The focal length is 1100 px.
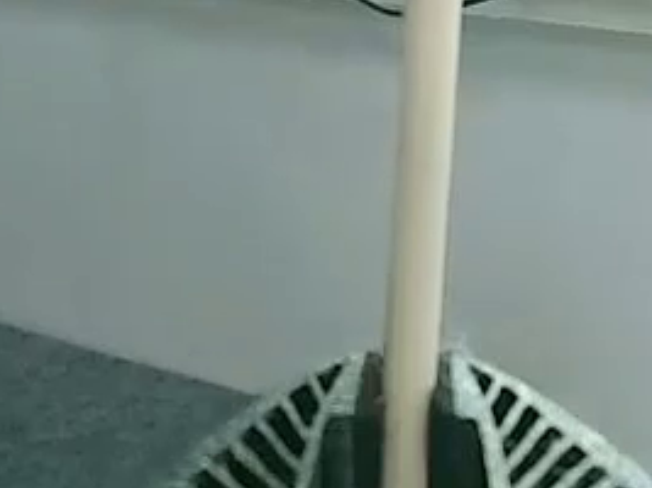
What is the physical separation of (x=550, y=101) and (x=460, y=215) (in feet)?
0.264

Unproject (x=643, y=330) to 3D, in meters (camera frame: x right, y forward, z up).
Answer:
(0.145, 0.495, -0.041)

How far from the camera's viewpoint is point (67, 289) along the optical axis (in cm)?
71.1

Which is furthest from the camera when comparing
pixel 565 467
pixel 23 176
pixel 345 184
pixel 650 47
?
pixel 23 176

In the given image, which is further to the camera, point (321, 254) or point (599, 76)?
point (321, 254)

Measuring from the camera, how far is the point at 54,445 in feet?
2.097

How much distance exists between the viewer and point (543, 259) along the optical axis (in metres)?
0.508

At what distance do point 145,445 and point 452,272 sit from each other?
20.5 centimetres

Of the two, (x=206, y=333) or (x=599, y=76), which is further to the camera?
(x=206, y=333)

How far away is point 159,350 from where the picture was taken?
0.689m

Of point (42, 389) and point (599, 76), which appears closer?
point (599, 76)

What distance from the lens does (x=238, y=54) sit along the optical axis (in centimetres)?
55.7

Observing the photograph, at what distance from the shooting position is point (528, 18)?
1.427 feet

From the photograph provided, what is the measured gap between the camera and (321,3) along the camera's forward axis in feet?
1.691

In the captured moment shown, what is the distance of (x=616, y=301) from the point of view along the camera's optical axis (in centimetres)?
49.6

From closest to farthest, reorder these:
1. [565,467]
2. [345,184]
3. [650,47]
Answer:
1. [565,467]
2. [650,47]
3. [345,184]

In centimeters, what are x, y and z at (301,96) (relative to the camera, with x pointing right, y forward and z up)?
(-1.2, 54.6, 7.3)

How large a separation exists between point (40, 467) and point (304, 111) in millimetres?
239

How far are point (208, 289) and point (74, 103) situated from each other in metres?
0.127

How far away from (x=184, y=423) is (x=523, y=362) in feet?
0.679

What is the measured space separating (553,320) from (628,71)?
0.135m

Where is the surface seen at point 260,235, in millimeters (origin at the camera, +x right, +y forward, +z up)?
(-35, 603, 5)

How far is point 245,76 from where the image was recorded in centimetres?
56.1
